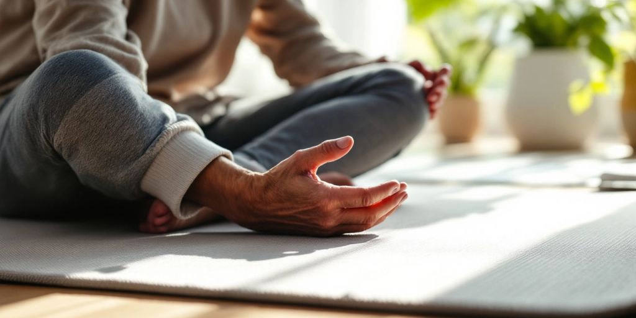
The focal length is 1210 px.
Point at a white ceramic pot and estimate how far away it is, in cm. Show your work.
Position in the image: (548, 101)
Opposite edges: (547, 49), (551, 149)
Apparent size = sqrt((551 - 547)^2 + (149 - 49)^2) = 100 px
True size ≈ 21.0 cm
Distance from the camera = focal length * true size / apparent size = 1210 * 21.0 / 100 = 254.1 cm
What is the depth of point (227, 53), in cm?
161.5
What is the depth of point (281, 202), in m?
1.150
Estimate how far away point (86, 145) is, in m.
1.165
